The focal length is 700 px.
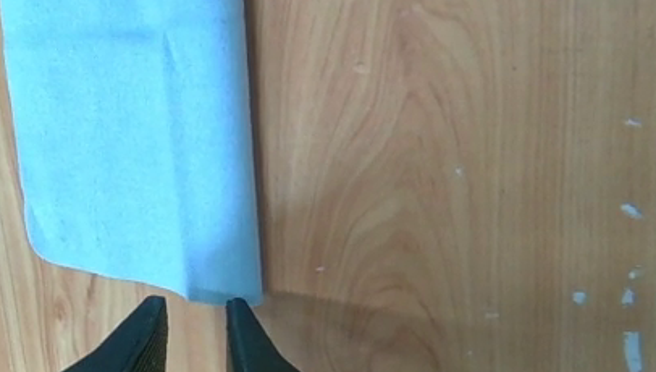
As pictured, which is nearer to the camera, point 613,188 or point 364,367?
point 613,188

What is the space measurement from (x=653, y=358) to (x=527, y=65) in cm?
5.6

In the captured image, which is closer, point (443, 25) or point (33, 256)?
point (443, 25)

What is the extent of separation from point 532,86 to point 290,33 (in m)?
0.046

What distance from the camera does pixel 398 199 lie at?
14.0cm

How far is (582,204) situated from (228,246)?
0.071 meters

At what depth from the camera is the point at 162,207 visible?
160 millimetres

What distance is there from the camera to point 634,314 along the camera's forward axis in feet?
0.427

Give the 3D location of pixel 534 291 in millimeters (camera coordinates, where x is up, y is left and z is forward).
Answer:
(-20, -38, 135)

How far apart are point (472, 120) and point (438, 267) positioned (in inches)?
1.16

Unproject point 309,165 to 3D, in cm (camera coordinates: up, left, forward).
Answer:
(0.4, 0.4, 14.5)

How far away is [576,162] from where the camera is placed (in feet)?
0.418

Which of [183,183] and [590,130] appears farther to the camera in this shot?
[183,183]

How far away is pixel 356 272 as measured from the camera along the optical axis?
5.80 inches

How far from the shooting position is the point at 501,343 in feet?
0.459

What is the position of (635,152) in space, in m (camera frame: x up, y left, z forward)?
(0.005, -0.050, 0.124)

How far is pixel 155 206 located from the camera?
0.526 ft

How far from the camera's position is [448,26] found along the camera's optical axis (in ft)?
0.424

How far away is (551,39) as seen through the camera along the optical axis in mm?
124

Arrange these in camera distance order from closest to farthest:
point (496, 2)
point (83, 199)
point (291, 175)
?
point (496, 2) < point (291, 175) < point (83, 199)

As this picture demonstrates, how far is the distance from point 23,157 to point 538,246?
0.409 ft

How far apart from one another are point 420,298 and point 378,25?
0.177 ft

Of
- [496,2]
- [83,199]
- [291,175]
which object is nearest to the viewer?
[496,2]
